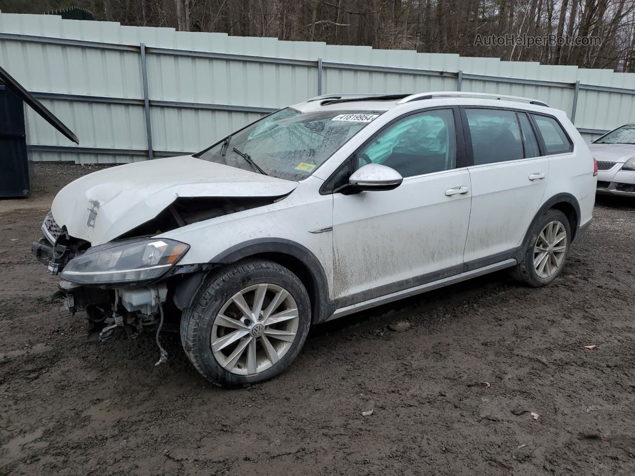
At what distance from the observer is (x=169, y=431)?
2.59m

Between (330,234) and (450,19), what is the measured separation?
23.4 metres

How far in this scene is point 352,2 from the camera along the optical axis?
2169 centimetres

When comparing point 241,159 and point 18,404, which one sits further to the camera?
point 241,159

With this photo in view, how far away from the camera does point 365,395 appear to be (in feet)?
9.64

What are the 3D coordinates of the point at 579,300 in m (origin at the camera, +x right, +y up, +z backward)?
(2.37, -0.57, -4.49)

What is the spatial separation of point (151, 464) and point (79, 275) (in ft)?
3.32

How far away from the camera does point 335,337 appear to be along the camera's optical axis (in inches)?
145

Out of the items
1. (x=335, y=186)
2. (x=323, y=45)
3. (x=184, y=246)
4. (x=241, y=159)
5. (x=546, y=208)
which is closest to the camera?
(x=184, y=246)

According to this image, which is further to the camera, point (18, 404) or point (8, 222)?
point (8, 222)

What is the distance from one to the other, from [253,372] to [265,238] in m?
0.81

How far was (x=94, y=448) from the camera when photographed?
8.00 feet

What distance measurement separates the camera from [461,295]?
4.57 meters

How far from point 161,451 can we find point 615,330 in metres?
3.44

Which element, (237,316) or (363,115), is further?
(363,115)

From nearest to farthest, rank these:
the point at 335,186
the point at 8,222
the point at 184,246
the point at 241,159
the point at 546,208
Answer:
the point at 184,246 < the point at 335,186 < the point at 241,159 < the point at 546,208 < the point at 8,222

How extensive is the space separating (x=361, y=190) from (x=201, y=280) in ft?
3.78

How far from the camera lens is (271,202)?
118 inches

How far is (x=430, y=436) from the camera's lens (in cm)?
258

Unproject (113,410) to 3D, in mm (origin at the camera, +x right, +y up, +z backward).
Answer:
(-1127, -952, -2742)

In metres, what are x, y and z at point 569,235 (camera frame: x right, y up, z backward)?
(2.46, 0.03, -4.85)

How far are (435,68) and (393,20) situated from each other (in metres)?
9.98

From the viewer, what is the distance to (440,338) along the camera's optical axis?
3699 millimetres
